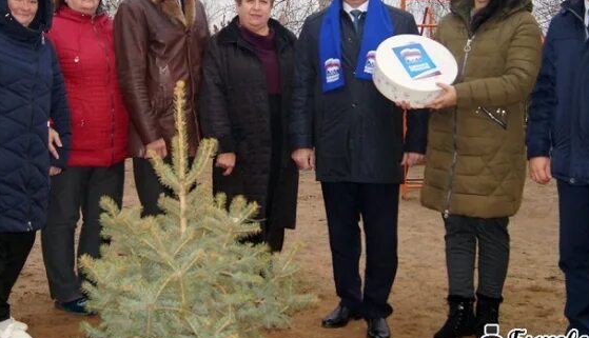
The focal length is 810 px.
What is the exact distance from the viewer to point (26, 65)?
4.55 metres

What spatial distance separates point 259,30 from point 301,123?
64 cm

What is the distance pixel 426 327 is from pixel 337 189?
1091mm

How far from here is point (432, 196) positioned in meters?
4.81

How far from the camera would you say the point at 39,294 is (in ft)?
19.4

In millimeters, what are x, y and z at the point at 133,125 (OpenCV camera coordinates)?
(-1005, -269, 5025)

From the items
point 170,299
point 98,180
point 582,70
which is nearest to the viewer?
point 170,299

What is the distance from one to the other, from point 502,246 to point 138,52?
246cm

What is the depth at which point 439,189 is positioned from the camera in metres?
4.77

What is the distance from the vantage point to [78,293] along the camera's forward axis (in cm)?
539

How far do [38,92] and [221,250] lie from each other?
2.10 m

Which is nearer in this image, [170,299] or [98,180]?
[170,299]

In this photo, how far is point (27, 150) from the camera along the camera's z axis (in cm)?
456

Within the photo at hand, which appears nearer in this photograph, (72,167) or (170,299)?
(170,299)

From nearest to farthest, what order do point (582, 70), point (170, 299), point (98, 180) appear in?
1. point (170, 299)
2. point (582, 70)
3. point (98, 180)

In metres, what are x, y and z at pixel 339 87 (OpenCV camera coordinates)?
(0.27, -0.48, 4.82)

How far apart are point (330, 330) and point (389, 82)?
1.65 m

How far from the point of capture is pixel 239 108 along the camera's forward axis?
16.2 feet

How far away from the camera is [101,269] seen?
292 centimetres

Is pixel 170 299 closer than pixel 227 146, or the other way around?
pixel 170 299

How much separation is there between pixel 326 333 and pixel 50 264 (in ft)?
6.06

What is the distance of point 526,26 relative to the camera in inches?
179

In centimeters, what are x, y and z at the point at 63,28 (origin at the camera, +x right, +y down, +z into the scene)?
(-144, -88, 502)
